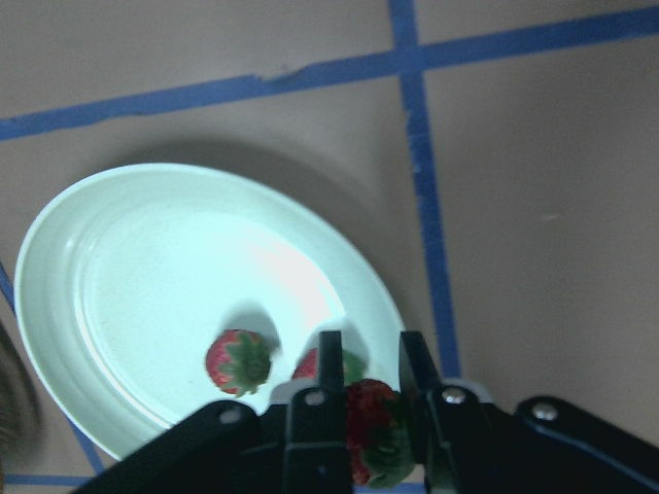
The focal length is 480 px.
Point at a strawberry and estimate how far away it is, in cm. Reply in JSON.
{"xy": [239, 355], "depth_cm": 22.6}
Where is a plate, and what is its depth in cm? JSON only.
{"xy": [151, 257], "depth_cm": 23.7}
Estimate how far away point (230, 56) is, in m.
0.197
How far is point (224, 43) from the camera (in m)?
0.195
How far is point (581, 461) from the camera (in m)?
0.096
